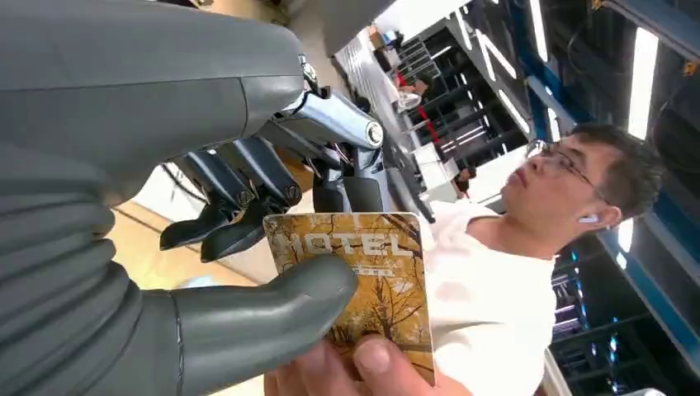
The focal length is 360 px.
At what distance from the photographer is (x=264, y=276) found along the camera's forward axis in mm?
537

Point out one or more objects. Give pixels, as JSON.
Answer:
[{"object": "card", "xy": [367, 263]}]
